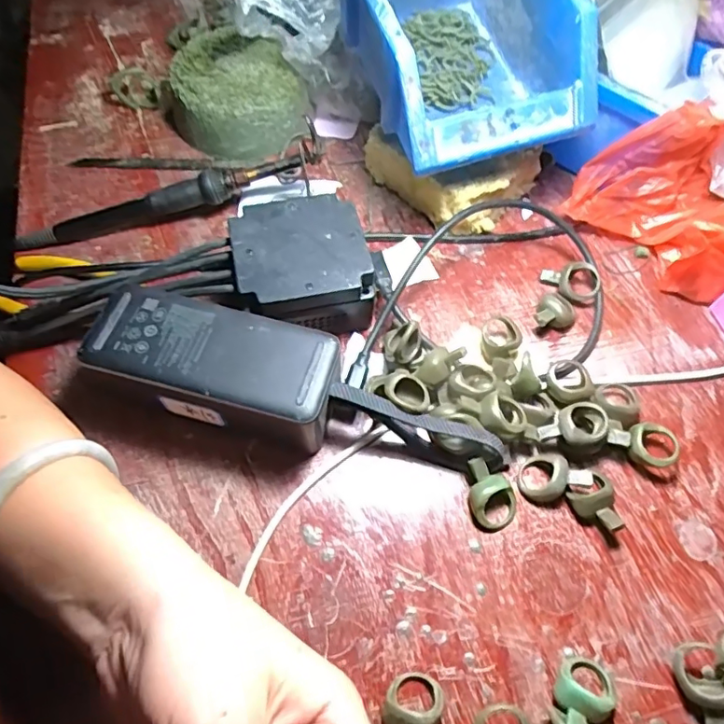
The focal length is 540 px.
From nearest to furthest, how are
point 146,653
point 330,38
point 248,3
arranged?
point 146,653, point 248,3, point 330,38

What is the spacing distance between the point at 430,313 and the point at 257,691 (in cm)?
24.3

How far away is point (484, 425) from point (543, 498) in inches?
2.00

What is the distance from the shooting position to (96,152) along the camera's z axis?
41.7 cm

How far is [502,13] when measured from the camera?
393 millimetres

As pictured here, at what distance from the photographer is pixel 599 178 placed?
37.4cm

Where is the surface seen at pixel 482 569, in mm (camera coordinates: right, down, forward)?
(62, 107, 279)

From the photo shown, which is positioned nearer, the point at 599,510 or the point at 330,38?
the point at 599,510

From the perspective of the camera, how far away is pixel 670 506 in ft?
0.975

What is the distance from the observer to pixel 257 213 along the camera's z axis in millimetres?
324

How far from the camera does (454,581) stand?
27.5 cm

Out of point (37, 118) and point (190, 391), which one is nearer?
point (190, 391)

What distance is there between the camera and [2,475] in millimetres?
223

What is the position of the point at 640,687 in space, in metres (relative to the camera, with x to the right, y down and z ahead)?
(0.131, 0.152, 0.254)

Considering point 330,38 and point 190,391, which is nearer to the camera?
point 190,391

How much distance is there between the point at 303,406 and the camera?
0.265 m

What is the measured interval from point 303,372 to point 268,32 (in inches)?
11.19

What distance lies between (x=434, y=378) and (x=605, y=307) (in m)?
0.141

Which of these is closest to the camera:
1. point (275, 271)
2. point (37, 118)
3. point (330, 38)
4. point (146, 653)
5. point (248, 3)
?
point (146, 653)

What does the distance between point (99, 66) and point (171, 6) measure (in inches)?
3.73

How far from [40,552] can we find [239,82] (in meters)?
0.333

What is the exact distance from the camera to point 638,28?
384 mm

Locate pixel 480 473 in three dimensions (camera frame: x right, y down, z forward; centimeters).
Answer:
(6.4, 6.0, 29.1)
